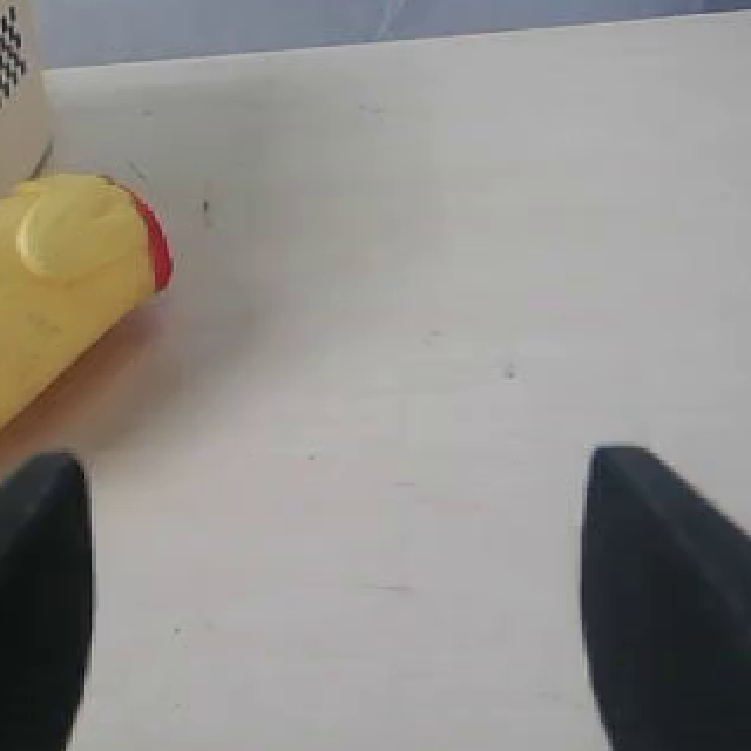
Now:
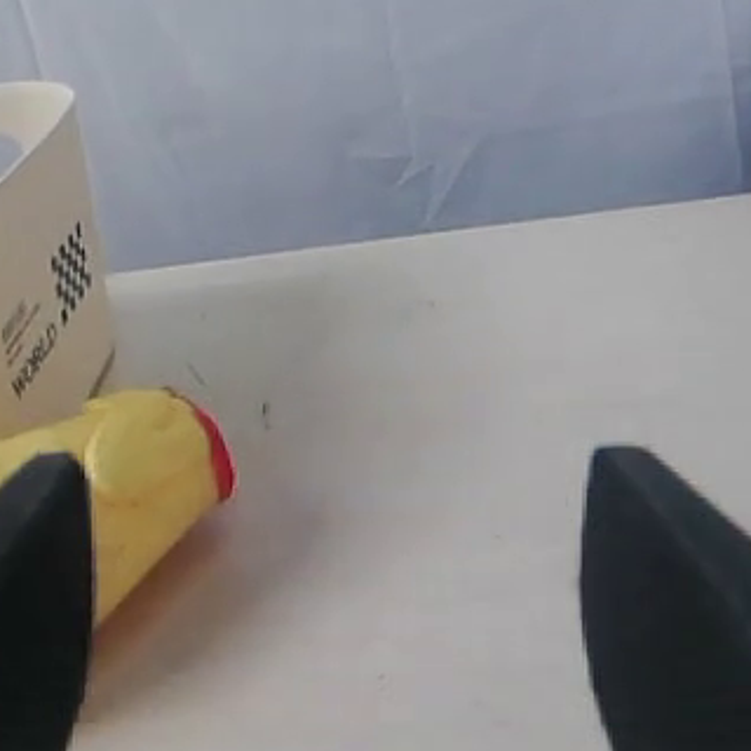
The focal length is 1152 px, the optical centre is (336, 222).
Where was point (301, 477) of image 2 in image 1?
[240, 274]
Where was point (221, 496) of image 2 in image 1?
[158, 285]
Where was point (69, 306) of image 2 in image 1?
[2, 92]
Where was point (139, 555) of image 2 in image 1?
[73, 337]
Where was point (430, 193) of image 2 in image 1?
[385, 3]
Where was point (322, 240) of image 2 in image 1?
[271, 48]
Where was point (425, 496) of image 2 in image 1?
[365, 295]
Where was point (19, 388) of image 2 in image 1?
out of view
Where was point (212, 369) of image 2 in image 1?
[152, 167]
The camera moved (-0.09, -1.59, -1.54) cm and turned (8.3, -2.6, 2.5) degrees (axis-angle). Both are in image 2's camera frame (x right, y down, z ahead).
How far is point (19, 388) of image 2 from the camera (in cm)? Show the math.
Match in image 1: out of view, so can't triangulate
Depth by eye ≈ 48.6 cm
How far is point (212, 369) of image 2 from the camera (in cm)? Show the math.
Match in image 1: (152, 167)
Lens distortion: small
Corrected for the turn = (152, 167) rotated by (-8.3, 2.6, -2.5) degrees = (206, 341)
Parallax in y = 341 - 369 = -28 px
Pixels from centre = 341 - 222 = 119 px
Depth = (focal length × move down - pixels from centre × move ahead) / parallax = (1152 × (-1.59) - 119 × (-1.54)) / (-28) = (-1831.68 - (-183.26)) / (-28) = -1648.42 / (-28) = 58.9 cm
